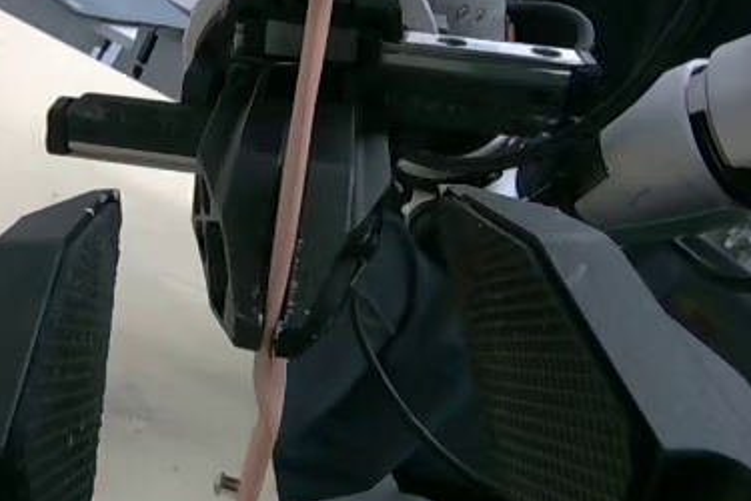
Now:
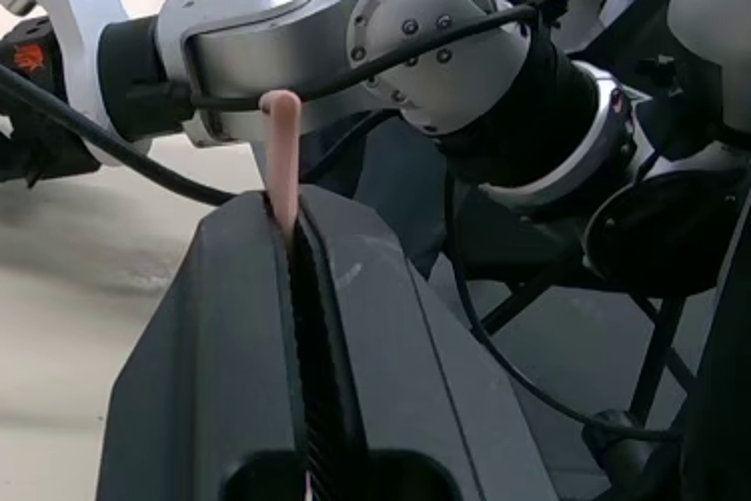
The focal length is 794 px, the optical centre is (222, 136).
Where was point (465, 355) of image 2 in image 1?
on the gripper
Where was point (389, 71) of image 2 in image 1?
moved
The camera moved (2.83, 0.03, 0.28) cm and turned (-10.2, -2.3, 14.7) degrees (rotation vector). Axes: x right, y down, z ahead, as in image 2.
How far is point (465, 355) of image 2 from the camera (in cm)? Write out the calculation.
In image 1: it moves with the camera, so can't triangulate
Estimated depth: about 6.8 cm
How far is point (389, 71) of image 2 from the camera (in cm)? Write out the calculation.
In image 1: it moved, so can't triangulate
Estimated depth: about 28.1 cm
